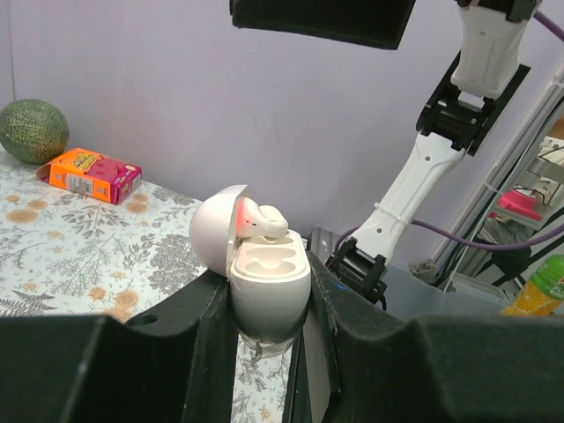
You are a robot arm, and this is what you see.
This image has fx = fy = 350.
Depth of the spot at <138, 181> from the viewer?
Its depth is about 73.0cm.
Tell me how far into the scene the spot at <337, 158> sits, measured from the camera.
It's about 73.1cm away.
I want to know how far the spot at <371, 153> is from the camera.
Roughly 71.7cm from the viewpoint.
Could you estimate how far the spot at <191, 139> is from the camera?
75.8cm or so.
